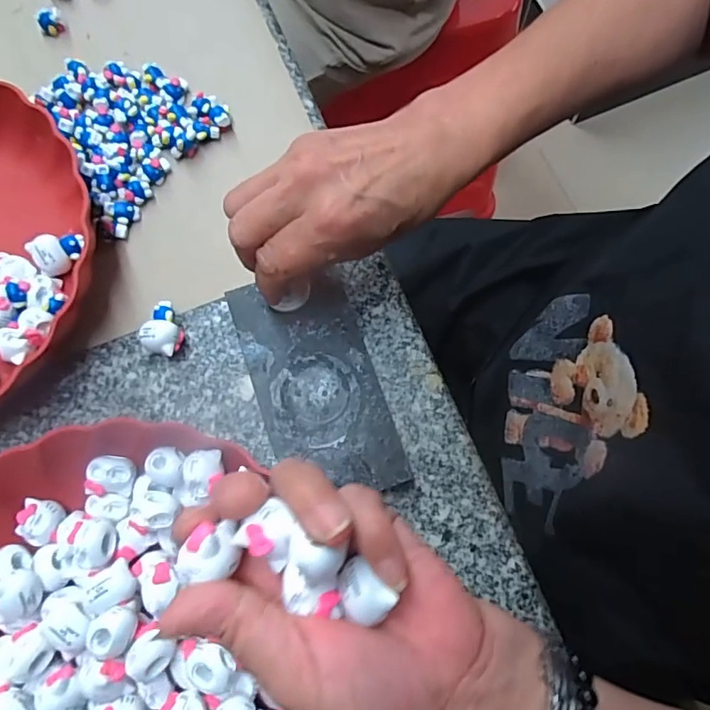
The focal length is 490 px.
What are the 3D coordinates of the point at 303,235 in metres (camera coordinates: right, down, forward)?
(-0.024, -0.057, 0.238)

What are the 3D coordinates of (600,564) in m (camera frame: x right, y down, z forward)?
(0.142, 0.121, 0.280)

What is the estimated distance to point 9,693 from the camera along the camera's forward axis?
25.3 centimetres

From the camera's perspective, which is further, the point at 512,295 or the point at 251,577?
the point at 512,295

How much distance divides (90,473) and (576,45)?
14.34 inches

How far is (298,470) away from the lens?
18.8 centimetres

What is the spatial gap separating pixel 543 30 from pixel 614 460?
0.798 ft

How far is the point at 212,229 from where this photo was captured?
366mm

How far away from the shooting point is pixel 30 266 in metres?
0.328

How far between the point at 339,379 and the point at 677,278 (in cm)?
18.3

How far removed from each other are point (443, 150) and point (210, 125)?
0.190 meters

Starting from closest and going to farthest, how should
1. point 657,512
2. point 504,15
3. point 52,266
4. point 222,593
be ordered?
point 222,593 → point 657,512 → point 52,266 → point 504,15

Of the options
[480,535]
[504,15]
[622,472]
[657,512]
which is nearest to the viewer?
[657,512]

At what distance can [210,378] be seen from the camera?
1.063 ft

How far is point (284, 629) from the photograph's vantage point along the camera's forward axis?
17.2cm

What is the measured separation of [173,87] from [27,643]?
36.6 cm

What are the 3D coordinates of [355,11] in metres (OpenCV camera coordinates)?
(0.000, -0.376, 0.549)

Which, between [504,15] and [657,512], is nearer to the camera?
[657,512]

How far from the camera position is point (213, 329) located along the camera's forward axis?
33.3cm

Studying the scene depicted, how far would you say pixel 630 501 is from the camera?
246 millimetres

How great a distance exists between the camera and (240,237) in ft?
0.826

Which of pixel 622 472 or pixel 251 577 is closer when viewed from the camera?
pixel 251 577

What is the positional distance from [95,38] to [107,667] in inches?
17.40
